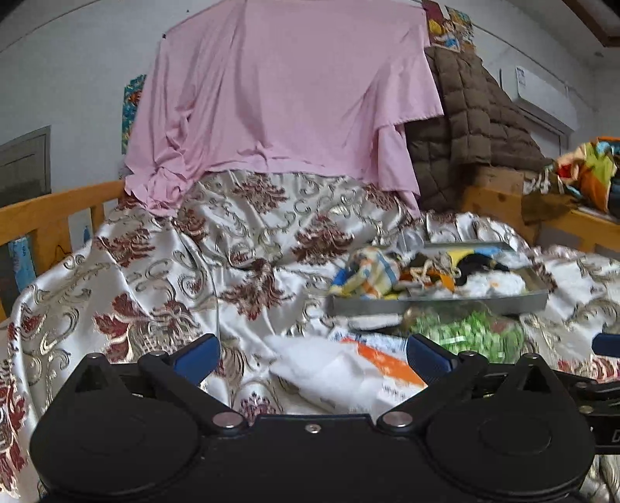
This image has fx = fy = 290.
Operator: Out of the satin floral bedspread located at [193, 271] and the spot at pixel [451, 126], which is closer in? Reply in plain English.
Robot: Closer: the satin floral bedspread located at [193, 271]
Operator: Out of the spot at pixel [241, 201] and the spot at pixel [86, 280], which is closer in? Reply in plain English.
Robot: Closer: the spot at pixel [86, 280]
Operator: Out of the spot at pixel [112, 291] and the spot at pixel [295, 96], which is closer in? Reply in plain English.
Robot: Closer: the spot at pixel [112, 291]
Operator: Out of the spot at pixel [226, 389] and the spot at pixel [105, 96], which is closer in? Reply in plain English.
Robot: Closer: the spot at pixel [226, 389]
Operator: How much is the distance from the satin floral bedspread located at [193, 271] to the spot at pixel [295, 96]? Reply in plain English.
Robot: Roughly 0.926m in a straight line.
Operator: dist the spot at pixel [241, 201] to the spot at pixel [112, 291]? Reply in plain English.
Robot: Close to 0.513m.
